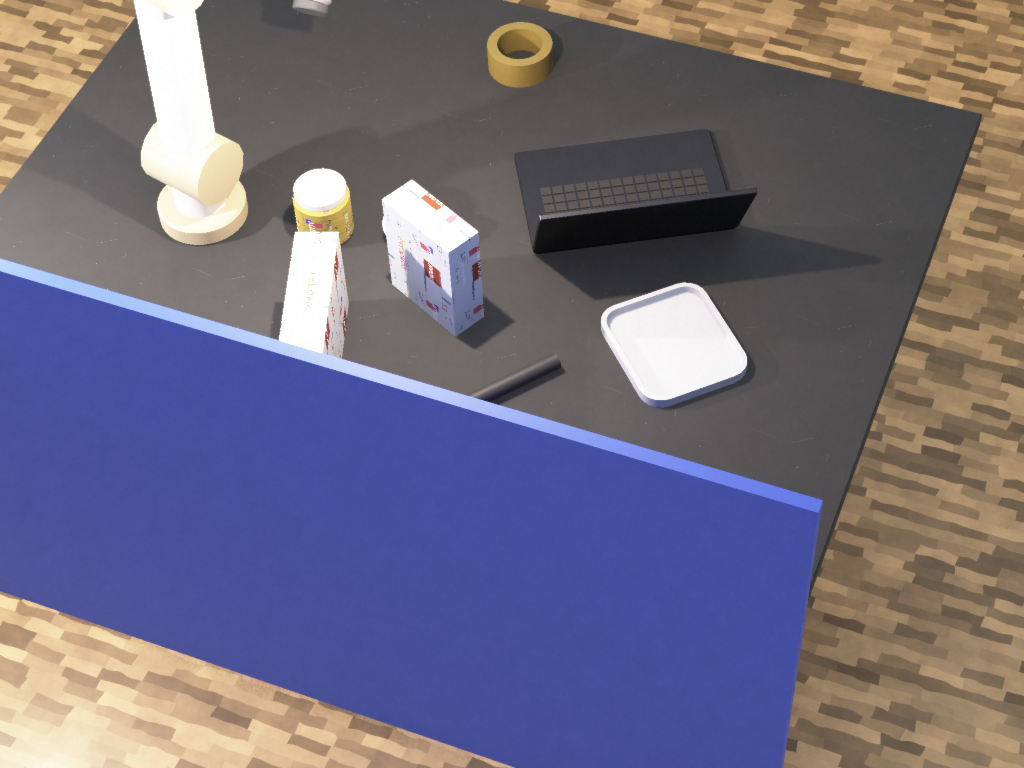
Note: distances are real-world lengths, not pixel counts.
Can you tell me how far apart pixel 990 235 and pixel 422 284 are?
1.463m

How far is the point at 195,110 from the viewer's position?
2.995 m

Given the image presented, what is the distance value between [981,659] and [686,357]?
0.833 meters

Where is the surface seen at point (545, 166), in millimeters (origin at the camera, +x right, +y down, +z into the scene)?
(54, -350, 3234)

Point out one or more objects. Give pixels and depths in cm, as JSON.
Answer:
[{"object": "tray", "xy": [673, 344], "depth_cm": 300.3}]

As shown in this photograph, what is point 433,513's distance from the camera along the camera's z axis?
2.787 metres

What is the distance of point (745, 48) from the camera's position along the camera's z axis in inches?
171.41

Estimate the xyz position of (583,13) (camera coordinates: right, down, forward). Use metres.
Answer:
(0.158, -0.819, 4.443)

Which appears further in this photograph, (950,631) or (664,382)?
(950,631)

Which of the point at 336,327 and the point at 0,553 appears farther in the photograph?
the point at 0,553

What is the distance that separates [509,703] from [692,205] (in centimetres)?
82.2

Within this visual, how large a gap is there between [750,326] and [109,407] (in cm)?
95.6

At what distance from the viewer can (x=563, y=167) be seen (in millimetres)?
3231

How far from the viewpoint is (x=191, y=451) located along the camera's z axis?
2913 millimetres

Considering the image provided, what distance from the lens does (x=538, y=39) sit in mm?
3387

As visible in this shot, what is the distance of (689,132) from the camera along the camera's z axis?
327.2 cm

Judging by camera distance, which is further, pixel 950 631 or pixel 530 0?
pixel 530 0

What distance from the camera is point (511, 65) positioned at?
3.333 metres
